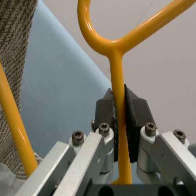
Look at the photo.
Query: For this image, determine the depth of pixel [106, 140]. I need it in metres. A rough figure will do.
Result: 0.08
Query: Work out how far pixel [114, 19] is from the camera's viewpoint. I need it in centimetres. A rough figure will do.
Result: 63
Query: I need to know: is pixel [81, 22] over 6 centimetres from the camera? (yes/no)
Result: yes
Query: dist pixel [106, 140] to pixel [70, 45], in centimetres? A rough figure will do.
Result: 53
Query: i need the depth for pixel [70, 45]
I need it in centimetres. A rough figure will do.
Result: 57
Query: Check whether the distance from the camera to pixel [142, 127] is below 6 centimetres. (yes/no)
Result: no
